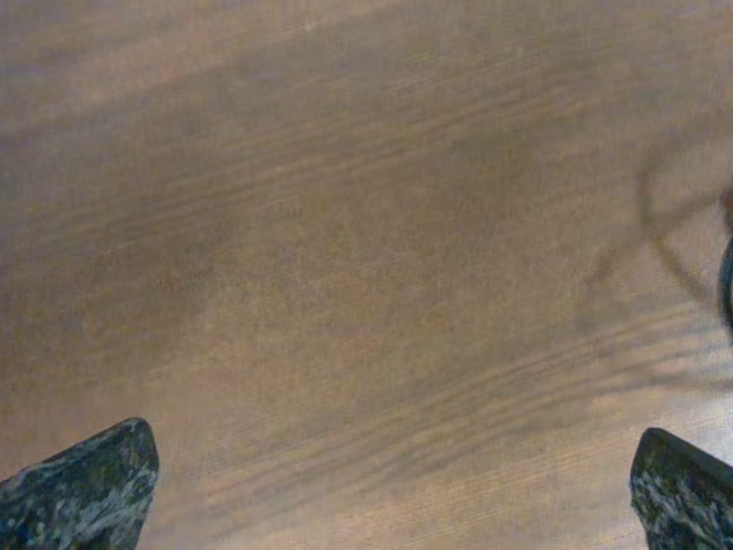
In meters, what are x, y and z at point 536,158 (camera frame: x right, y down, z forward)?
(0.100, -0.068, 0.283)

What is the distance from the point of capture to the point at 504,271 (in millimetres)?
274

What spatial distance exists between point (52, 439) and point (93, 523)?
25.8cm

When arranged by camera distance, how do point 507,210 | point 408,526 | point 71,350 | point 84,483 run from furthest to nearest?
point 71,350, point 507,210, point 408,526, point 84,483

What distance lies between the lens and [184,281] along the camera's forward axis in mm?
301

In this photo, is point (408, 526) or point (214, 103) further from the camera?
point (214, 103)

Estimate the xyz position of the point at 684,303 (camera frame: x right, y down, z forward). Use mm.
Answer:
(173, 15, 256)

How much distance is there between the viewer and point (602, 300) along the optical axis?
0.862 ft

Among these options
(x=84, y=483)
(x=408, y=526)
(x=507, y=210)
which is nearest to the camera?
(x=84, y=483)

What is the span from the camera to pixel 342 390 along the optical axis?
275mm

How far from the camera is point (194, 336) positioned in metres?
0.29

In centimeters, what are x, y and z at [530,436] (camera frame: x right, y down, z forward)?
(8.7, 8.5, 25.5)

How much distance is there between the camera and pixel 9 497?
6.7 centimetres

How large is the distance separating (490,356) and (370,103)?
16.8cm

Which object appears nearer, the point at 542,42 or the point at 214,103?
the point at 542,42

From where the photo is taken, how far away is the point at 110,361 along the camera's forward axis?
298mm

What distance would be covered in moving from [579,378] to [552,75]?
7.07 inches

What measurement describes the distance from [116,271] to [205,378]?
0.09m

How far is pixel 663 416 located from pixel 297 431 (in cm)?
19.5

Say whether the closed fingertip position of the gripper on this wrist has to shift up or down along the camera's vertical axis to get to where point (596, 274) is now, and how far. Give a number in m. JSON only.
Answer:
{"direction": "up", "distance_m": 0.034}

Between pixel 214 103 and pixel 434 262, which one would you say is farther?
pixel 214 103

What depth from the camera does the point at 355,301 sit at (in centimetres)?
28.3

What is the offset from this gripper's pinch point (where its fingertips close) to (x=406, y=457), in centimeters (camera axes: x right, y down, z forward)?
(1.5, 6.3, 16.8)

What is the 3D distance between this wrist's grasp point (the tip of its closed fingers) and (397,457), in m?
0.18

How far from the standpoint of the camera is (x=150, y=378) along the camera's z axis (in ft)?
0.96

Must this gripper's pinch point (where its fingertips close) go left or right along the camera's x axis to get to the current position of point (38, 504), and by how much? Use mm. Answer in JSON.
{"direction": "left", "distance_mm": 49}

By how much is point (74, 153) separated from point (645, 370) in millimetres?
366
